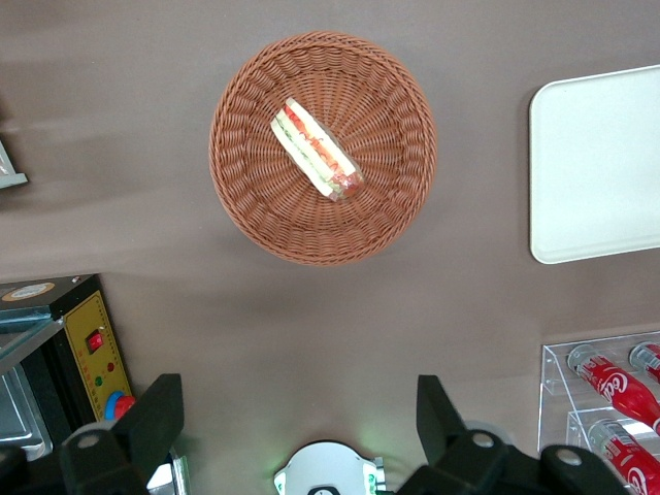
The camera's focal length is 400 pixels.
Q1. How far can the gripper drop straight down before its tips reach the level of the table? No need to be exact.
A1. The drop is 442 mm.

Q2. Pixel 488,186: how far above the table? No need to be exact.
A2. It's 0 mm up.

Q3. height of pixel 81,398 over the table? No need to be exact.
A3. It's 123 mm up.

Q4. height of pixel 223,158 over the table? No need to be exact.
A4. It's 49 mm up.

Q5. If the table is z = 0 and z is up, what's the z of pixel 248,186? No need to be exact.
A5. Its height is 17 mm.

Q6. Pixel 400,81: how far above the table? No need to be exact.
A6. Its height is 61 mm.

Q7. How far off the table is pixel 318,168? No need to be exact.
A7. It's 117 mm up.

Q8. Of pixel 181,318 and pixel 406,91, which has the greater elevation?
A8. It's pixel 406,91.

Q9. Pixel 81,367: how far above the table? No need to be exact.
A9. It's 108 mm up.

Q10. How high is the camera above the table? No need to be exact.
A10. It's 582 mm up.

